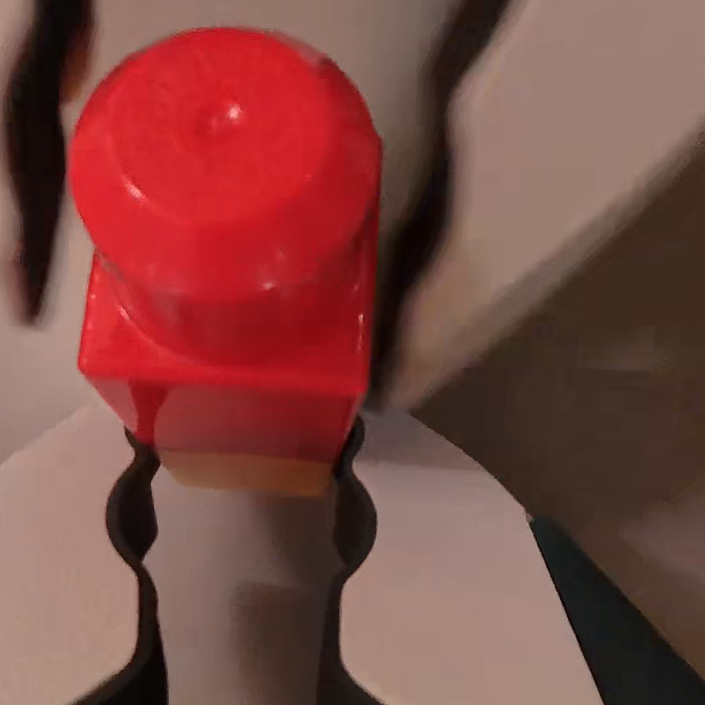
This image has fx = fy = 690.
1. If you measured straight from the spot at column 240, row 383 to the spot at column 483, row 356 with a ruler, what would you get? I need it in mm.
96
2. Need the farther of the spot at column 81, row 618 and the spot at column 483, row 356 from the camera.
spot at column 483, row 356
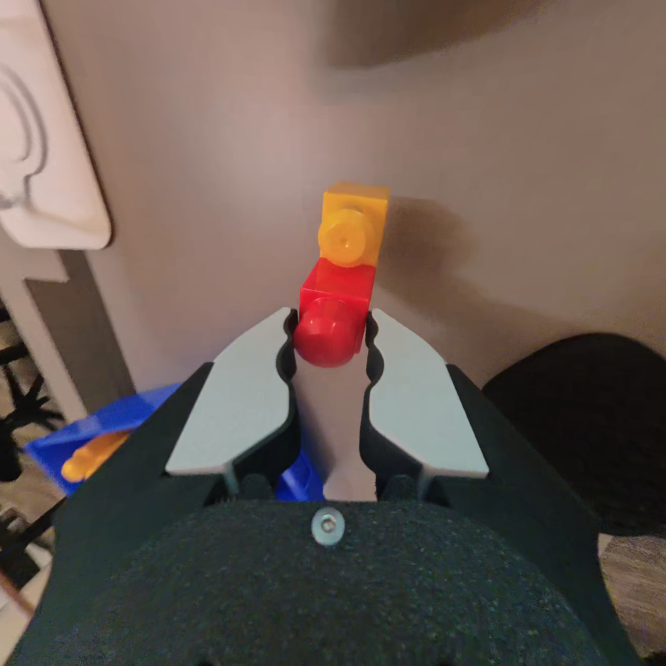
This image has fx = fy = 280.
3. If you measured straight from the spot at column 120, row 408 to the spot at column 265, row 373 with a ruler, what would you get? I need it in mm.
340
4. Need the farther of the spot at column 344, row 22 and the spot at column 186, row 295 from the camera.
spot at column 186, row 295
